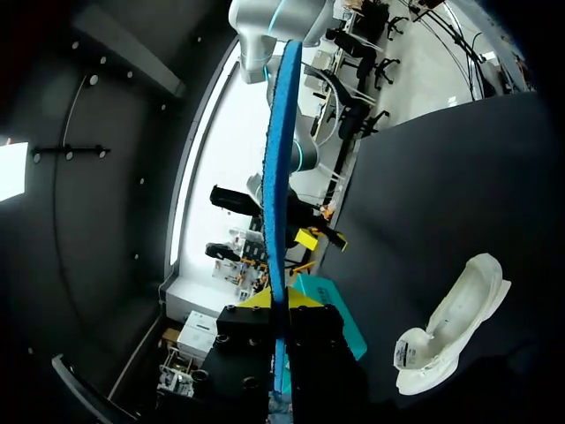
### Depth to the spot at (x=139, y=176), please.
2.48 metres

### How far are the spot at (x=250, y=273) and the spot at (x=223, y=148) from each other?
2.38 metres

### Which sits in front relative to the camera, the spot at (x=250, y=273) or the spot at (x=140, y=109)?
The spot at (x=140, y=109)

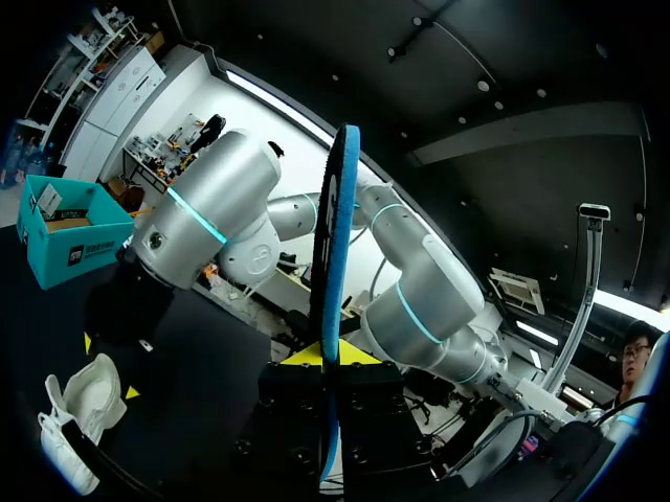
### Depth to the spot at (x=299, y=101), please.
2.56 metres

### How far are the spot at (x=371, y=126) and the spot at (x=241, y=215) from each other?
3.29 metres

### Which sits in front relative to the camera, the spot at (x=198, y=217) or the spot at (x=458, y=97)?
The spot at (x=198, y=217)

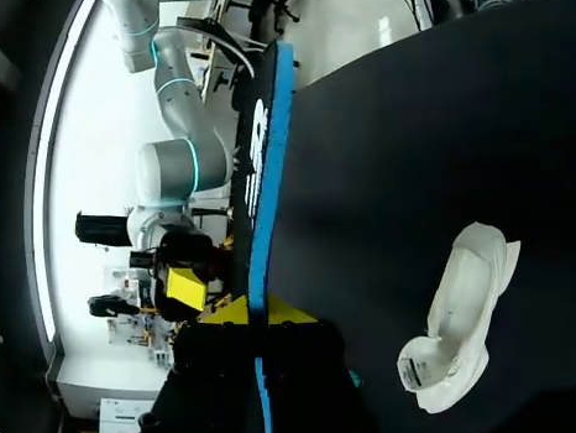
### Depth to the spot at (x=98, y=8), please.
1.95 metres

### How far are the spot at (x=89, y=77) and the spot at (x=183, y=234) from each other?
3.42 metres

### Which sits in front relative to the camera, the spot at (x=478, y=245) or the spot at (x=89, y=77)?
The spot at (x=478, y=245)

